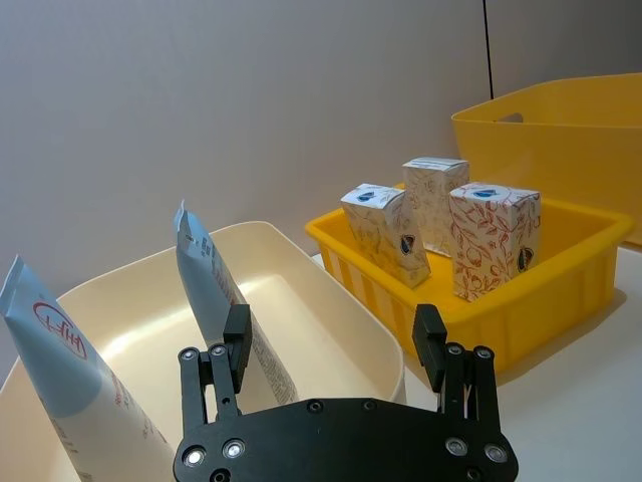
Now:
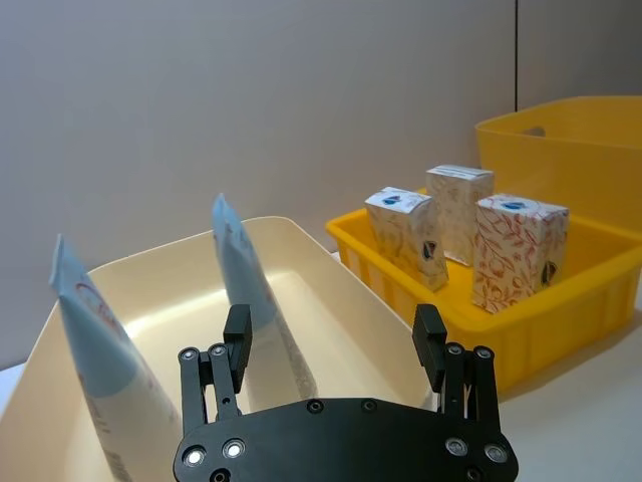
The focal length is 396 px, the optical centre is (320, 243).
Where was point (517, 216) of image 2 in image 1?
[488, 203]
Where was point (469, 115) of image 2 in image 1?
[445, 107]
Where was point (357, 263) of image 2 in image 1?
[337, 263]
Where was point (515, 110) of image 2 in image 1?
[491, 98]
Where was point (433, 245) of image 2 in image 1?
[412, 239]
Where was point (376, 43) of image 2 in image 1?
[344, 41]
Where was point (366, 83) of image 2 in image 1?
[337, 82]
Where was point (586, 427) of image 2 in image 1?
[569, 411]
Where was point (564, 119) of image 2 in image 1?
[541, 104]
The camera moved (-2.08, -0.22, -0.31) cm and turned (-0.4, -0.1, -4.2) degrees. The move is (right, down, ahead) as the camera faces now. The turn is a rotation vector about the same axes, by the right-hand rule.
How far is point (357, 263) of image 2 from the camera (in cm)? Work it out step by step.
Match in image 1: (337, 263)
Lens distortion: small
Without the rotation = (337, 263) rotated by (0.4, 0.1, 4.2) degrees = (336, 261)
Shift in x = 336 - 357 = -21 px
Pixels from centre = 336 - 320 = 16 px
Depth = (focal length · move right - pixels from centre · move ahead) / shift = (396 · (-2.08) - 16 · (-0.31)) / (-21) = (-823.68 - (-4.96)) / (-21) = -818.72 / (-21) = 39.0 cm
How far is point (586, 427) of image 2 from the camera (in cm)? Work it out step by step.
Match in image 1: (569, 411)
Lens distortion: small
Without the rotation = (569, 411) rotated by (0.4, 0.1, 4.2) degrees = (556, 426)
Shift in x = 556 - 586 = -30 px
Pixels from centre = 556 - 320 = 236 px
Depth = (focal length · move right - pixels from centre · move ahead) / shift = (396 · (-2.08) - 236 · (-0.31)) / (-30) = (-823.68 - (-73.16)) / (-30) = -750.52 / (-30) = 25.0 cm
